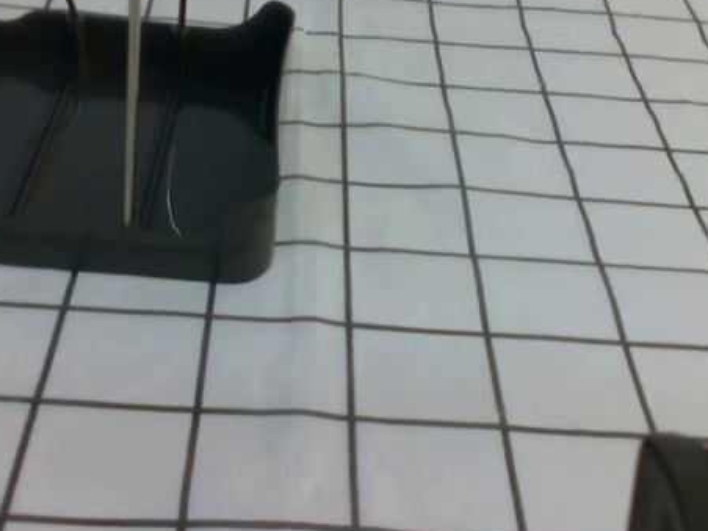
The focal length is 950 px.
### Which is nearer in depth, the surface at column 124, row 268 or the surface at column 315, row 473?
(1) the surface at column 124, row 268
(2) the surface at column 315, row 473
2

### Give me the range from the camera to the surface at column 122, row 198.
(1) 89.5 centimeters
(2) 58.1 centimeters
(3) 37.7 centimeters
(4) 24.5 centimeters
3

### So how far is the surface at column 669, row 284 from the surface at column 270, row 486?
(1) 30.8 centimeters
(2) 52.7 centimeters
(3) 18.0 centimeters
3

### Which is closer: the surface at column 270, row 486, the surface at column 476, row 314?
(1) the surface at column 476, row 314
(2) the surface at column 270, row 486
2

